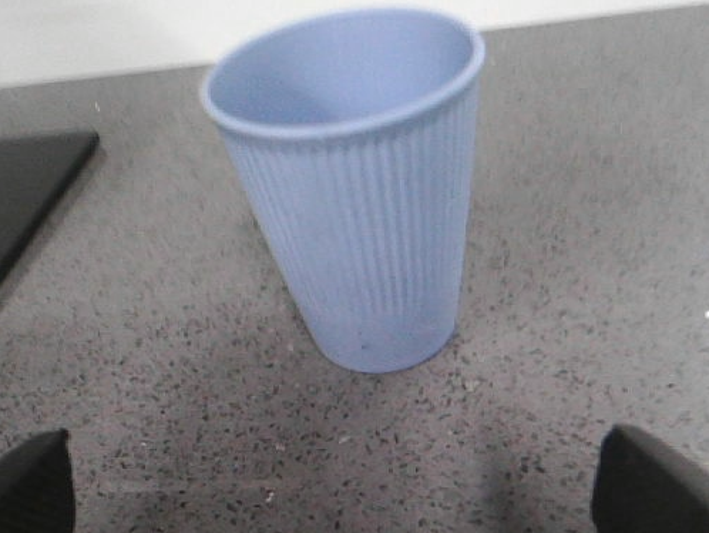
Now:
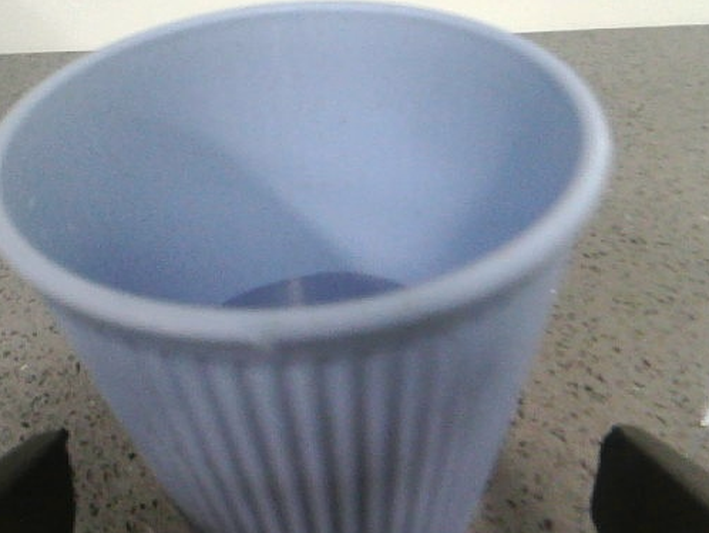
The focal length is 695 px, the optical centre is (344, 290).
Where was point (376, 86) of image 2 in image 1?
[389, 51]
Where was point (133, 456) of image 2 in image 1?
[259, 296]
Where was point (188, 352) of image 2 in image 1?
[294, 146]
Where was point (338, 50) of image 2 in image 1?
[367, 33]
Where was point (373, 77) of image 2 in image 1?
[387, 46]
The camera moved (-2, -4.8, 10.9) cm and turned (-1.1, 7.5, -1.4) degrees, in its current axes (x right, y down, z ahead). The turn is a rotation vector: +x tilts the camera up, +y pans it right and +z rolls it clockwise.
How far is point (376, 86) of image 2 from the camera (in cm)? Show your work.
Same point in image 1: (389, 51)
Lens distortion: small
Corrected for the turn = (389, 51) rotated by (1.1, -7.5, 1.4) degrees = (304, 36)
Parallax in x = 304 - 376 = -72 px
Pixels from centre = 304 - 344 = -40 px
Depth = (focal length * move right - pixels from centre * move ahead) / parallax = (695 * (-2) - (-40) * 10.9) / (-72) = (-1390 - (-436)) / (-72) = -954 / (-72) = 13.2 cm
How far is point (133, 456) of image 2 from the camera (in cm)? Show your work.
Same point in image 1: (259, 296)
Lens distortion: small
Corrected for the turn = (259, 296) rotated by (1.1, -7.5, 1.4) degrees = (165, 279)
Parallax in y = 279 - 456 = -177 px
Pixels from centre = 279 - 290 = -11 px
Depth = (focal length * move down - pixels from centre * move ahead) / parallax = (695 * (-4.8) - (-11) * 10.9) / (-177) = (-3336 - (-119.9)) / (-177) = -3216.1 / (-177) = 18.2 cm
